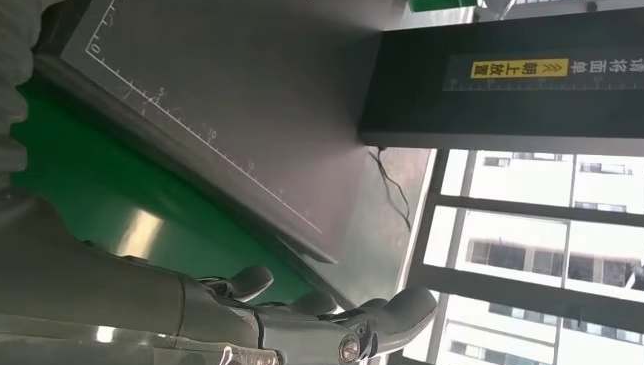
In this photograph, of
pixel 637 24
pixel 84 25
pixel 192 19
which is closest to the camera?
pixel 84 25

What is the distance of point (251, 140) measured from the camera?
337 millimetres

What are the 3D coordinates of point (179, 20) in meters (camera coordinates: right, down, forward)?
(-0.088, -0.100, 0.266)

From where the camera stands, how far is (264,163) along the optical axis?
35.3 cm

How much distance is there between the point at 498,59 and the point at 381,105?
132 millimetres

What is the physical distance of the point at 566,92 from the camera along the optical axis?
1.349 feet

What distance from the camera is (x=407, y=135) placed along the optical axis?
1.551 feet

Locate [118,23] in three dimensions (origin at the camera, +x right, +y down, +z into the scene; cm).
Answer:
(-10.9, -8.5, 23.0)

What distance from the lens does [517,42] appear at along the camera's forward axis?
454 millimetres

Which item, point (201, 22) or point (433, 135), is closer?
point (201, 22)

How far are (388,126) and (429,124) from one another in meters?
0.05

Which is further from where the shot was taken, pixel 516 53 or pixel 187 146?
pixel 516 53

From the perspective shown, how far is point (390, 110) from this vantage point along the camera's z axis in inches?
19.28

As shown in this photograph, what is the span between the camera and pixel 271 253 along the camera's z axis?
1.558 ft

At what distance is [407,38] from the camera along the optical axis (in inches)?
20.37

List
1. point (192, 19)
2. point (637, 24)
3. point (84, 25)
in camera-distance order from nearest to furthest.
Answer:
point (84, 25) < point (192, 19) < point (637, 24)

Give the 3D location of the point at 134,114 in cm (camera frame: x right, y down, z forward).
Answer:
(-10.7, -3.9, 24.6)

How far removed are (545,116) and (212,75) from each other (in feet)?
1.02

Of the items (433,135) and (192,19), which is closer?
(192,19)

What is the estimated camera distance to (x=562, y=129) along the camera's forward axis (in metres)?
0.40

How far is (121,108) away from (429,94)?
1.098ft

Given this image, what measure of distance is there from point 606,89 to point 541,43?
0.08 meters

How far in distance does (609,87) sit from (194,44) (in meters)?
0.37
